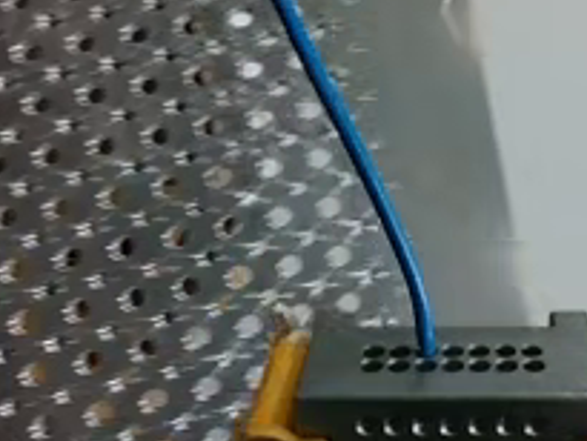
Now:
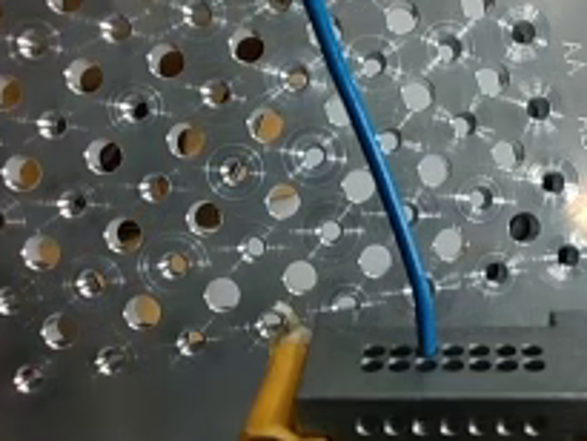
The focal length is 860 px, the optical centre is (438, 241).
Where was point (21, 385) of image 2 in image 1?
out of view
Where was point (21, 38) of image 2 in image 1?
[50, 338]
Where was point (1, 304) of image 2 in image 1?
out of view
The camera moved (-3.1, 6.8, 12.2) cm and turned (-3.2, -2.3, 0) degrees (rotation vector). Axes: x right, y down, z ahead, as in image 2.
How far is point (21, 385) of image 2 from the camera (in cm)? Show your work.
Same point in image 1: out of view, so can't triangulate
Estimated depth ≈ 21.5 cm
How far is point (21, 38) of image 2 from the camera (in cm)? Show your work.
Same point in image 1: (50, 338)
Lens distortion: small
With the camera's turn undone = (50, 338) rotated by (3.2, 2.3, 0) degrees = (93, 288)
Shift in y = 288 − 38 = 250 px
Pixels from centre = 288 − 241 = 47 px
Depth = (focal length × move down − pixels from centre × move ahead) ÷ shift = (860 × 6.8 − 47 × 12.2) ÷ 250 = (5848 − 573.4) ÷ 250 = 5274.6 ÷ 250 = 21.1 cm
